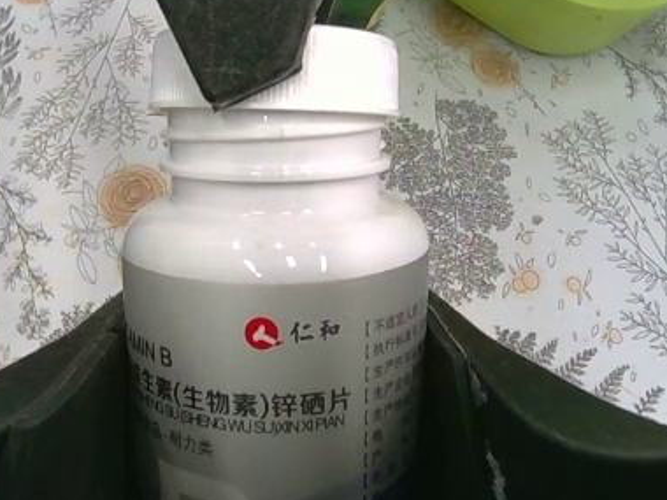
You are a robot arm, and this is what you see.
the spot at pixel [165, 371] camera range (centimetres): 10.0
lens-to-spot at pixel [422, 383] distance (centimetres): 12.1
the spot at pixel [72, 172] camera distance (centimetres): 39.2
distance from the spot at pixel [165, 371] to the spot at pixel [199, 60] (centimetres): 4.5
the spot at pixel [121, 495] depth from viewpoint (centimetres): 11.4
